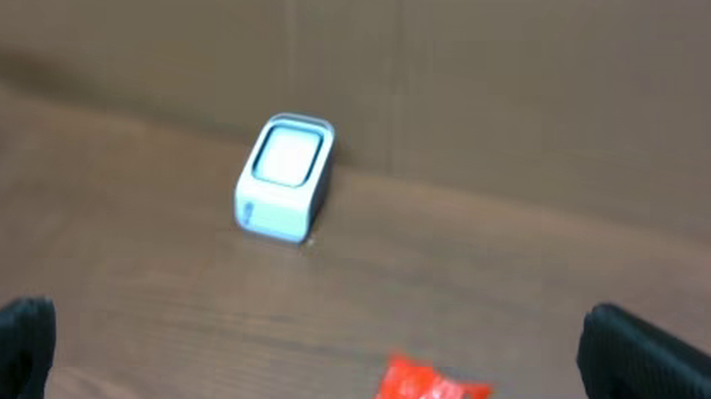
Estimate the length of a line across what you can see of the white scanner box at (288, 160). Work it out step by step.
Actual span ≈ 14.6 cm
Edges: (268, 234), (301, 116)
Span in the image = √((301 - 268)² + (234 - 116)²) = 123 px
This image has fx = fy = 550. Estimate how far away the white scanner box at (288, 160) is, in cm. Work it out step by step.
Distance = focal length × actual span / span in the image = 550 × 14.6 / 123 = 65.3 cm
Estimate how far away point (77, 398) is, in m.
0.49
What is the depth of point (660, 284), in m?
0.57
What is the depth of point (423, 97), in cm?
66.1
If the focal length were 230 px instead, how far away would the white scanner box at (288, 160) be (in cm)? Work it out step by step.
Distance = focal length × actual span / span in the image = 230 × 14.6 / 123 = 27.3 cm
